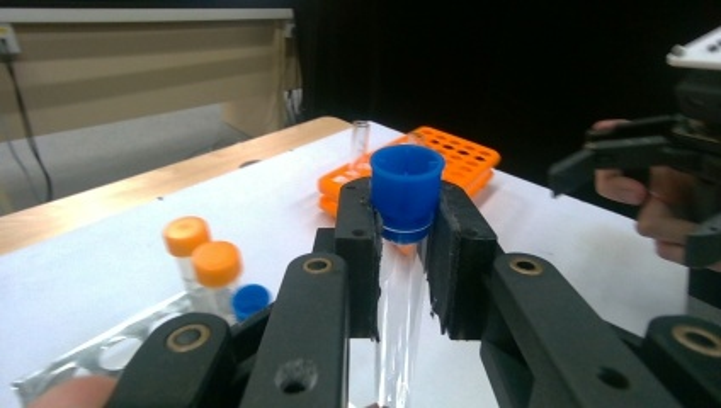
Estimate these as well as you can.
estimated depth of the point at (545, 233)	43.5 cm
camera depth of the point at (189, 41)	147.3 cm
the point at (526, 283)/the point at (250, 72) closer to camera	the point at (526, 283)
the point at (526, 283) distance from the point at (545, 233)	41.4 cm
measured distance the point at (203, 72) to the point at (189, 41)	13.3 cm
